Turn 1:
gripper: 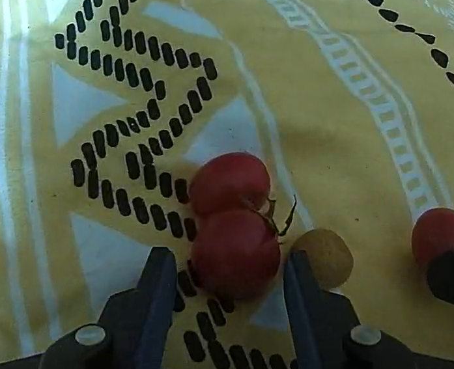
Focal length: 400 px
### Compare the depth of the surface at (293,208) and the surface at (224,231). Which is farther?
the surface at (293,208)

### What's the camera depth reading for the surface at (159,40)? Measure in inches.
6.5 inches

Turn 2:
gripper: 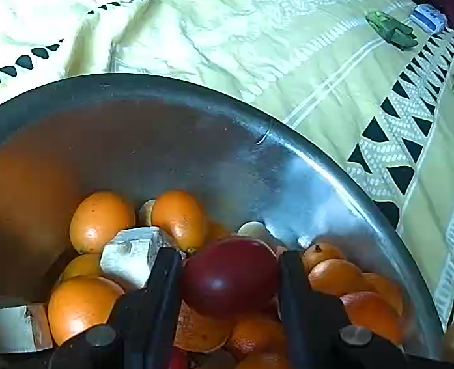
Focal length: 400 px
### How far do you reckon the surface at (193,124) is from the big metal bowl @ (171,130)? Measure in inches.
0.6 inches

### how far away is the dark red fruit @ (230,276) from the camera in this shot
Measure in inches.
4.4 inches

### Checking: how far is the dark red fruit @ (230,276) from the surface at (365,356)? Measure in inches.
2.0 inches

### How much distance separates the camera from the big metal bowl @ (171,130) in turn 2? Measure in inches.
9.2 inches

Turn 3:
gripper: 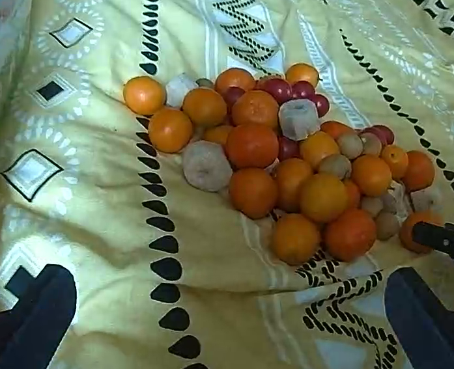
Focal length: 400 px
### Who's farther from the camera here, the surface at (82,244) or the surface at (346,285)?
the surface at (346,285)

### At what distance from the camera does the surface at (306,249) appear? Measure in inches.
11.1 inches

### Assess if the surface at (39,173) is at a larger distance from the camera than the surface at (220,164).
nope

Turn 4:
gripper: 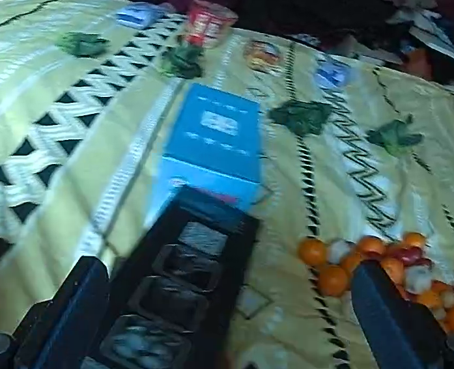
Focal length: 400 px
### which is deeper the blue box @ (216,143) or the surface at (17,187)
the surface at (17,187)

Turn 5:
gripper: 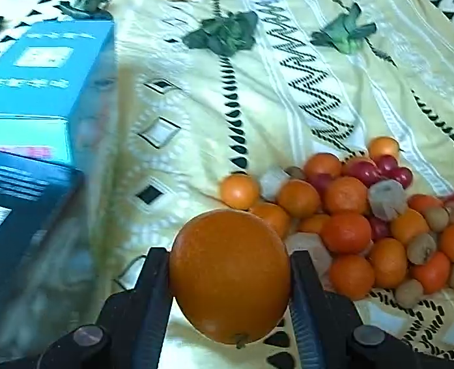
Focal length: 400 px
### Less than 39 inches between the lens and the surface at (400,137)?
yep

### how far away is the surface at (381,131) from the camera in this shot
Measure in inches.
19.7 inches

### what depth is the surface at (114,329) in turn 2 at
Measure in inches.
3.1 inches

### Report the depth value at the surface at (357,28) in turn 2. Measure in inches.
25.4 inches

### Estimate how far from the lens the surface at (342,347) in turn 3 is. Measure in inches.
9.7 inches

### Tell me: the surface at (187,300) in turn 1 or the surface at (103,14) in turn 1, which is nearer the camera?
the surface at (187,300) in turn 1

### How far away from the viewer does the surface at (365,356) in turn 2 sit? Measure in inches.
2.8 inches

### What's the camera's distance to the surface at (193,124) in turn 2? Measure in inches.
9.4 inches

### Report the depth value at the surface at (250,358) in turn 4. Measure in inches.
13.5 inches

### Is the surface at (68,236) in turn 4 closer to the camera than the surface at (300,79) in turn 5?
yep

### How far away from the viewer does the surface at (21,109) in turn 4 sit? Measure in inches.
21.6 inches

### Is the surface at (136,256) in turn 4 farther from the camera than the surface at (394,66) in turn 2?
nope

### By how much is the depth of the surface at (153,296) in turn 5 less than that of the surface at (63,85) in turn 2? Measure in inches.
3.6 inches

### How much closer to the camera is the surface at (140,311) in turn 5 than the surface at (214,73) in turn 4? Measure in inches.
32.2 inches

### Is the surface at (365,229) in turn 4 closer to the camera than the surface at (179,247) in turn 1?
nope

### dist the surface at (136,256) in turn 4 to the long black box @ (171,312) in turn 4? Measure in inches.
1.8 inches

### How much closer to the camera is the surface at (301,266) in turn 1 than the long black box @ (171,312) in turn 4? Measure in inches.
3.9 inches

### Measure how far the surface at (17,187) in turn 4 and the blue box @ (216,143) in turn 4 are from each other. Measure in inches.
10.0 inches

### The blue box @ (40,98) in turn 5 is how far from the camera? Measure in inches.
8.6 inches

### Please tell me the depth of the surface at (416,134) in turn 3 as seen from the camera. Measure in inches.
17.4 inches

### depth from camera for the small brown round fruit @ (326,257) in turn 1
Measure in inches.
5.2 inches

